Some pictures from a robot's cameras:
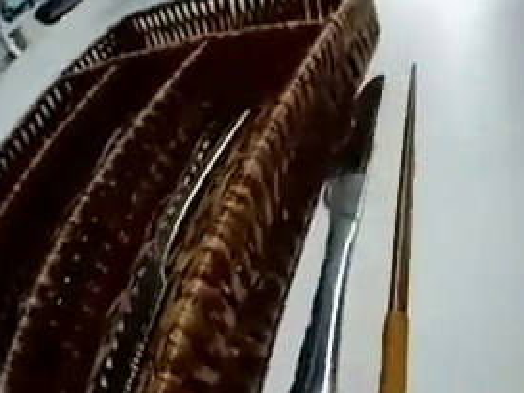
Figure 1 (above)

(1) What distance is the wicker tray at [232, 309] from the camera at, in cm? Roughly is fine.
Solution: From the lens, the wicker tray at [232, 309] is about 12cm away.
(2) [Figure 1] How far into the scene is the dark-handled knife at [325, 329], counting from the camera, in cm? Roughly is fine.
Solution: The z-distance from the camera to the dark-handled knife at [325, 329] is 14cm.
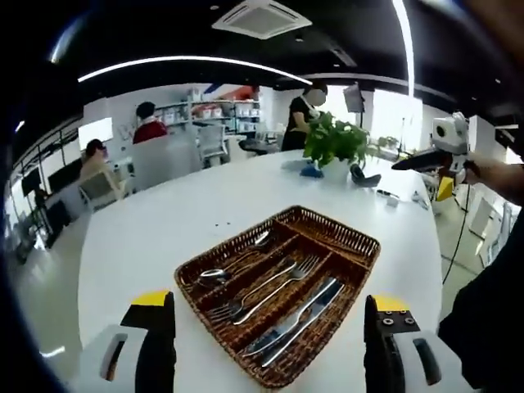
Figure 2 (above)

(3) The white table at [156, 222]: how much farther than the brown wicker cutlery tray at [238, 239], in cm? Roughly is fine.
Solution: From the camera, the white table at [156, 222] is more distant than the brown wicker cutlery tray at [238, 239] by 11cm.
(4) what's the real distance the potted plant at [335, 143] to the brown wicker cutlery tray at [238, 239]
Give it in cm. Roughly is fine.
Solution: The Euclidean distance from the potted plant at [335, 143] to the brown wicker cutlery tray at [238, 239] measures 57cm.
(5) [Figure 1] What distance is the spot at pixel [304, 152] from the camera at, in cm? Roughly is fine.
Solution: The camera sees the spot at pixel [304, 152] at a depth of 17cm.
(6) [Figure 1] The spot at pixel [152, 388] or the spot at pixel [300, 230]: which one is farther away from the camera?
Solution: Of the spot at pixel [152, 388] and the spot at pixel [300, 230], the one sitting further away is the spot at pixel [300, 230].
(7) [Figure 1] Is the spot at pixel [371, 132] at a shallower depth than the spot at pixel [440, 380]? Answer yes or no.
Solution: No.
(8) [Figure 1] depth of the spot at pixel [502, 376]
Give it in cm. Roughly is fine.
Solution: Along the camera's viewing axis, the spot at pixel [502, 376] is 10cm out.
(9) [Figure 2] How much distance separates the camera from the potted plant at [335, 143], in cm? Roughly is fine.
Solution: In camera coordinates, the potted plant at [335, 143] has a depth of 65cm.
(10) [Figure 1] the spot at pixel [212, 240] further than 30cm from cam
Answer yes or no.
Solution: No.
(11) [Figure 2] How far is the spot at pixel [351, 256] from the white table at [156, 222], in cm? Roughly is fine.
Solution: The estimated distance from the white table at [156, 222] to the spot at pixel [351, 256] is 56cm.
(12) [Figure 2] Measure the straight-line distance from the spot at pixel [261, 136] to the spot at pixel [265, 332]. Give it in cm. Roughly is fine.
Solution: distance from the spot at pixel [261, 136] to the spot at pixel [265, 332] is roughly 507cm
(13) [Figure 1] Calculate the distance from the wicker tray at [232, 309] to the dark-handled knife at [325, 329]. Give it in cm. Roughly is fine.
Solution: Between the wicker tray at [232, 309] and the dark-handled knife at [325, 329], the distance is 4cm.
